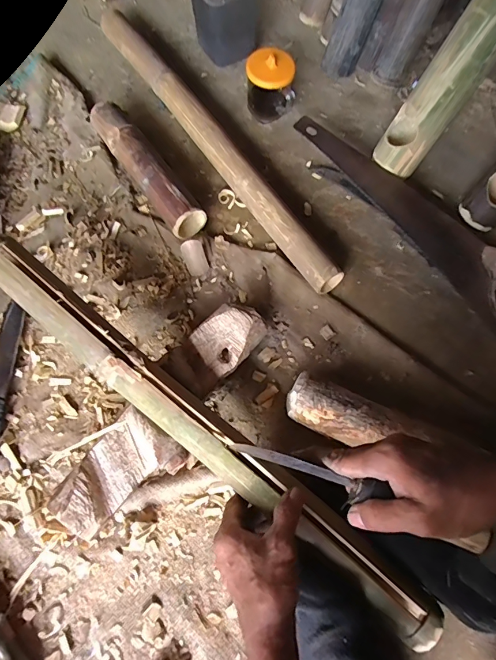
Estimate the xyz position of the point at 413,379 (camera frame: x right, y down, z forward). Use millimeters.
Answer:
(226, 68, 558)

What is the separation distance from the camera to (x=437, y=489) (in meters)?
0.317

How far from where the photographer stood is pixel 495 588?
345 mm

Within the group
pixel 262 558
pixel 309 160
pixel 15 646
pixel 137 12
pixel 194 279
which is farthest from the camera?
pixel 137 12

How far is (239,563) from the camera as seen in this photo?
380mm

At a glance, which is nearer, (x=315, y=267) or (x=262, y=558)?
(x=262, y=558)

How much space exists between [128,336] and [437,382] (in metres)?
0.435

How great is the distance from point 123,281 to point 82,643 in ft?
1.437

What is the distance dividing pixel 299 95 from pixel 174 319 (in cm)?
47.5

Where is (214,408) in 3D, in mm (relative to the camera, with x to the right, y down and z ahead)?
(-45, 105, 544)

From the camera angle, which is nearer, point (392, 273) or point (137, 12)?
point (392, 273)

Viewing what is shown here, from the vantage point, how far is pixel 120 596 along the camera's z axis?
462 millimetres

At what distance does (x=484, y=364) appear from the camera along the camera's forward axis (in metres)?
0.570

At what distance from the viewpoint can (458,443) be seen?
48.9 cm

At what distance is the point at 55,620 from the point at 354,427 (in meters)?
0.400

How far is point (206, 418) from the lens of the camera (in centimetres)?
45.7

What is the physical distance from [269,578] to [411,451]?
0.168m

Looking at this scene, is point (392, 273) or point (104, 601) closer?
point (104, 601)

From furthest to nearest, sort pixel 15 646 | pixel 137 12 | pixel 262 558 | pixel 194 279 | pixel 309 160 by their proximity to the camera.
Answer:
pixel 137 12, pixel 309 160, pixel 194 279, pixel 15 646, pixel 262 558

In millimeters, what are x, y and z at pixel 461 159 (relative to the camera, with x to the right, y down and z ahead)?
(373, -299, 712)

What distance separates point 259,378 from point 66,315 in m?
0.257

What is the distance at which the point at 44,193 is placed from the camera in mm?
645

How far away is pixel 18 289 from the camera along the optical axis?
1.542 ft
